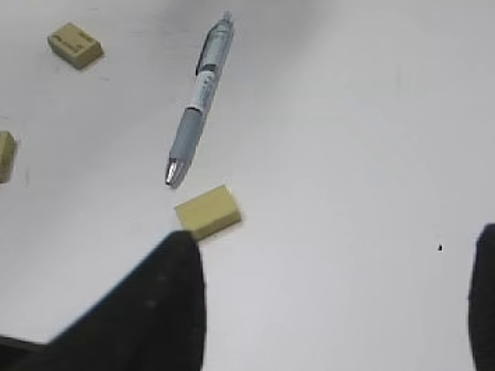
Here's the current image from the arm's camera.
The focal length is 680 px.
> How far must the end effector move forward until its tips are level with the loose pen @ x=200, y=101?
Approximately 12 in.
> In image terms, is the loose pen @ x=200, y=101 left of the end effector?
Yes.
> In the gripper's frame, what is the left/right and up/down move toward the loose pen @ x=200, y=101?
Left: 3 in, down: 3 in.
